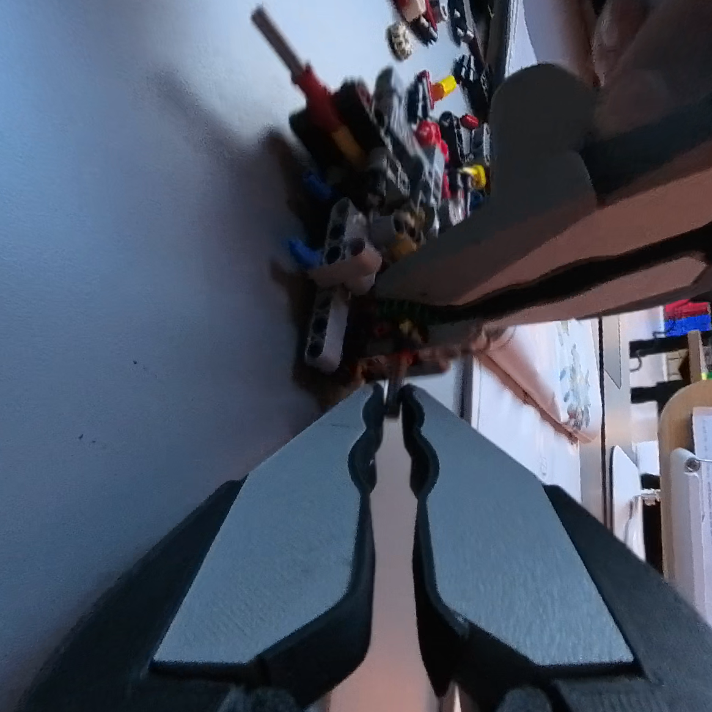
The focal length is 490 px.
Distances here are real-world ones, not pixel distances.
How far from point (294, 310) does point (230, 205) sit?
0.032 meters

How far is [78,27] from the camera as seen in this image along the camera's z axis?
11.9cm

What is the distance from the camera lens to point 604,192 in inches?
4.55

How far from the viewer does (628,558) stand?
72mm

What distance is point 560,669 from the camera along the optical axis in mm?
56

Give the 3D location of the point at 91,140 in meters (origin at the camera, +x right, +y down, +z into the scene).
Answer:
(-0.053, -0.042, 0.116)

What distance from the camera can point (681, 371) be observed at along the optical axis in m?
1.586

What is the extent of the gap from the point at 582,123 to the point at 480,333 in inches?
2.37

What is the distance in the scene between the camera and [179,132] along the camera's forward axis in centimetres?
13.3

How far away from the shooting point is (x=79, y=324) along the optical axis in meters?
0.105

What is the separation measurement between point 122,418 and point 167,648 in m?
0.056

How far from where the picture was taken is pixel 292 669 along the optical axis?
0.199ft

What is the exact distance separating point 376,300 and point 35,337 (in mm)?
89

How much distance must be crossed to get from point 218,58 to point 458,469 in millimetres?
124

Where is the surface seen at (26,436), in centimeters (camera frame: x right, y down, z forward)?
(-5.9, 1.6, 9.3)

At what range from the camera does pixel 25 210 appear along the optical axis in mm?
102

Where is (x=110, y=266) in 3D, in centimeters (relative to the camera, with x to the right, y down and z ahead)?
(-5.1, -1.7, 11.2)
